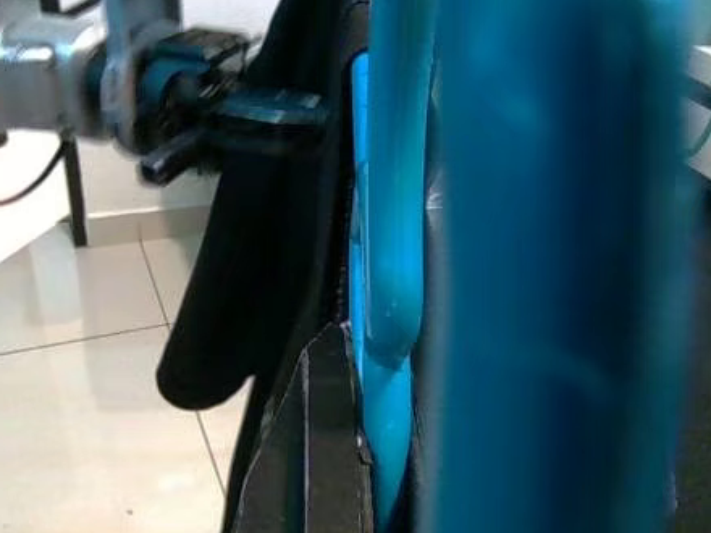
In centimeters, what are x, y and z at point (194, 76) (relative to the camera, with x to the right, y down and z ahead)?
(-6.8, -8.0, 26.9)

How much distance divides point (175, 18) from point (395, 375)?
26.5 cm

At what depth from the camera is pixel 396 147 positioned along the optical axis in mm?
69

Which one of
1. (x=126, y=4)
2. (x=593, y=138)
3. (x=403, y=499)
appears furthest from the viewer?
(x=126, y=4)

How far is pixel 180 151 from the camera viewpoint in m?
0.28

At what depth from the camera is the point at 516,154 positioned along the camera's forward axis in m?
0.05

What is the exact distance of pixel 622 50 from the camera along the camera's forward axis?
49 millimetres

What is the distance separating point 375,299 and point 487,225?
2.0cm

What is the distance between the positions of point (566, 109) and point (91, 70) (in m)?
0.28

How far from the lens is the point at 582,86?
0.162 feet

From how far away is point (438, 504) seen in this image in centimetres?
6.4

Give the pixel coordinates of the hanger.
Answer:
[524,202]

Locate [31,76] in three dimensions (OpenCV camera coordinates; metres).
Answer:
(-0.149, -0.088, 0.288)

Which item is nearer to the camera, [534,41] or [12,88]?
[534,41]

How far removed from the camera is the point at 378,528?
0.07 meters

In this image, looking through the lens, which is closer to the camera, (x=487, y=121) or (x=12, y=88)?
(x=487, y=121)

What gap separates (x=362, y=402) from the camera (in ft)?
0.25

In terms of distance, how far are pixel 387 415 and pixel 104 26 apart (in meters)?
0.27
